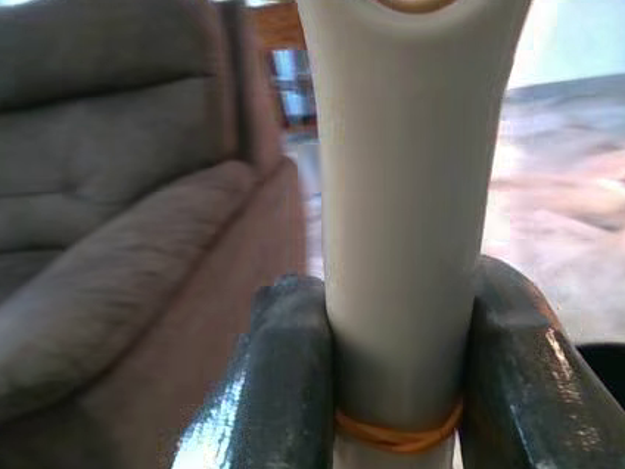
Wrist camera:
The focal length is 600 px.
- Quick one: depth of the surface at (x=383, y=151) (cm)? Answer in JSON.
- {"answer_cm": 6.4}
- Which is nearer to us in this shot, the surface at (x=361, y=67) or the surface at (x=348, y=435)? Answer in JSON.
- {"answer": "surface at (x=361, y=67)"}
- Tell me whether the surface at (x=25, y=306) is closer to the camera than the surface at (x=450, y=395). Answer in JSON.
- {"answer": false}
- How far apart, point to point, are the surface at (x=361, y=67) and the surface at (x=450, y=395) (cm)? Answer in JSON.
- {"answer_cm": 4.7}
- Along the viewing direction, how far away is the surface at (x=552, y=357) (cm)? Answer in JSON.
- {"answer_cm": 6.6}
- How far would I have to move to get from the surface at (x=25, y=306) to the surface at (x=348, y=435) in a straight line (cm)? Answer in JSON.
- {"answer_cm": 87.8}
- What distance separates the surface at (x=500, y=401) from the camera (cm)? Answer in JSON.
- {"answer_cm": 6.4}
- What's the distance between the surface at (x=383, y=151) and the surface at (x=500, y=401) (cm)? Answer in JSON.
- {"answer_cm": 3.0}
